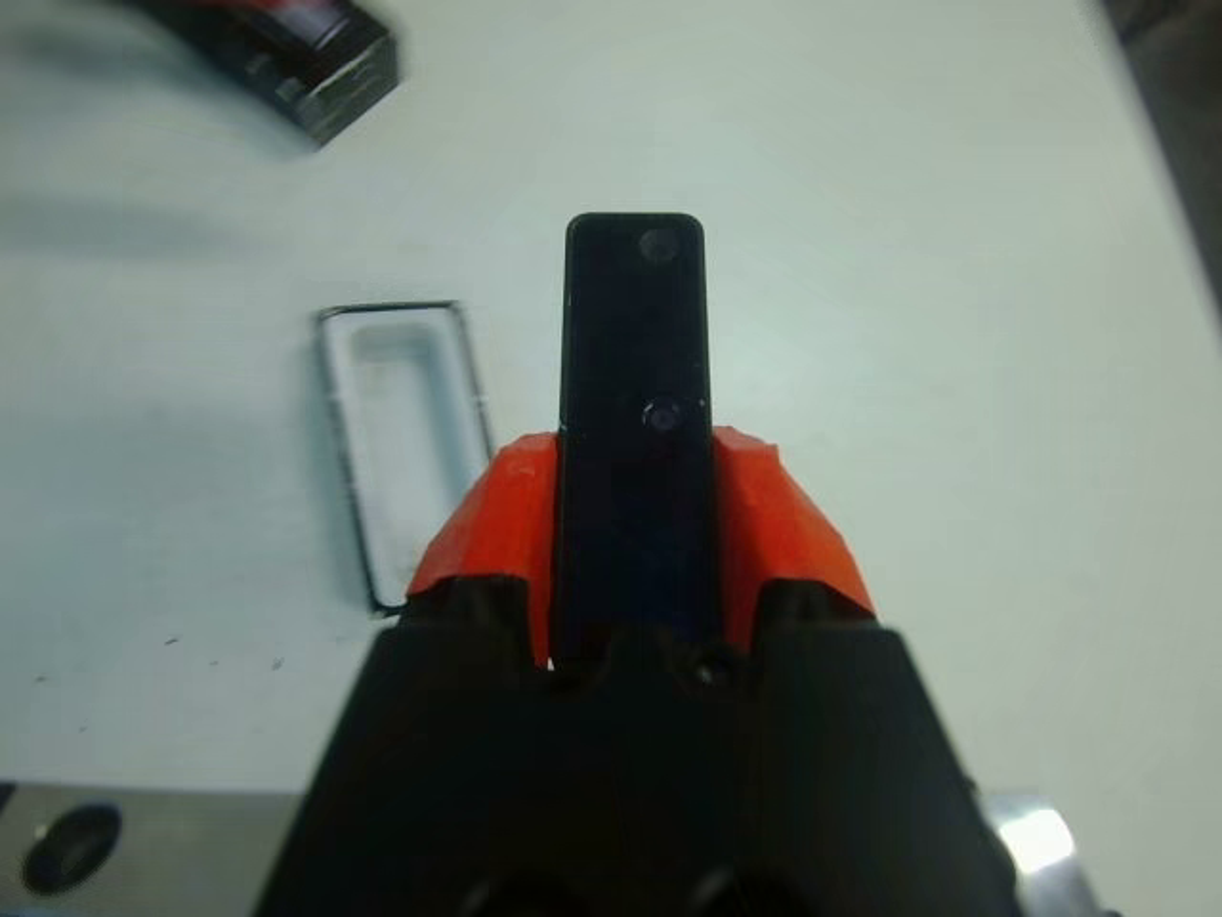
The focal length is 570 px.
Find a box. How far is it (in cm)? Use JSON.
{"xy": [407, 449], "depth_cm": 21.4}
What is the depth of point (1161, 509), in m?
0.35
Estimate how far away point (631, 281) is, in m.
0.11
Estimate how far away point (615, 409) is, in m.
0.11
